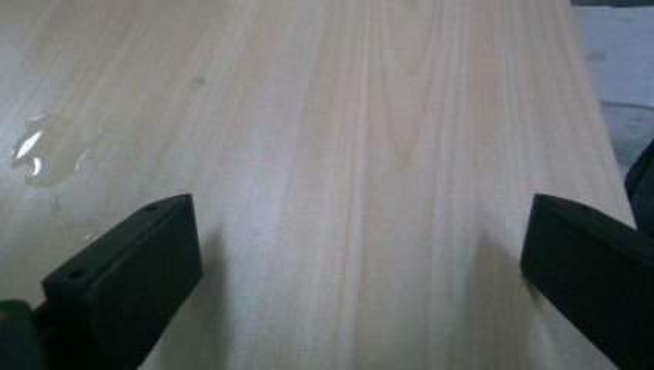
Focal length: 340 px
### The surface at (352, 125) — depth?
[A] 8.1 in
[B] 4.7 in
B

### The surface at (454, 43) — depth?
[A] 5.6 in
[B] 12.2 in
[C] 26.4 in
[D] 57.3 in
A

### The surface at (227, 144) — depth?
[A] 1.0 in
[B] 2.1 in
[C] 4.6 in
C

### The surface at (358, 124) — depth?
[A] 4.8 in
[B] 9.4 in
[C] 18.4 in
A

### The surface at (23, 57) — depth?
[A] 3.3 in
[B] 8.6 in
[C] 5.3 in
C

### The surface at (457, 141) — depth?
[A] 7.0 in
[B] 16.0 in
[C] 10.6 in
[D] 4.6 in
D

